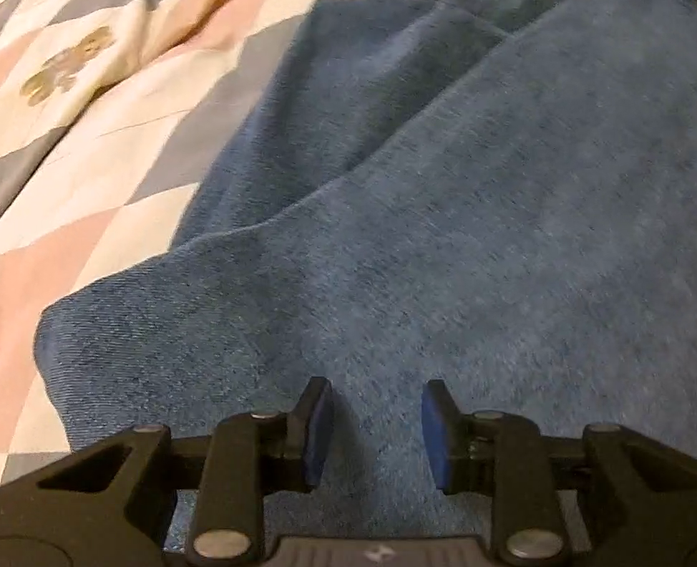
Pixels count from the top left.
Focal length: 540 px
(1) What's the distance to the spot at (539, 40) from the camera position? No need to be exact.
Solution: 0.21 meters.
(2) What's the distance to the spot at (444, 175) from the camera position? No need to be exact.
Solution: 0.19 meters.
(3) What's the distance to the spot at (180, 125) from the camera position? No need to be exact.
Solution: 0.29 meters.
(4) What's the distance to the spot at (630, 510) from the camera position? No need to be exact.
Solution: 0.06 meters.
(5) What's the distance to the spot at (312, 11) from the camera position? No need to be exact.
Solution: 0.24 meters.
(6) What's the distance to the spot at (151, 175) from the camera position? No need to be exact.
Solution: 0.27 meters.
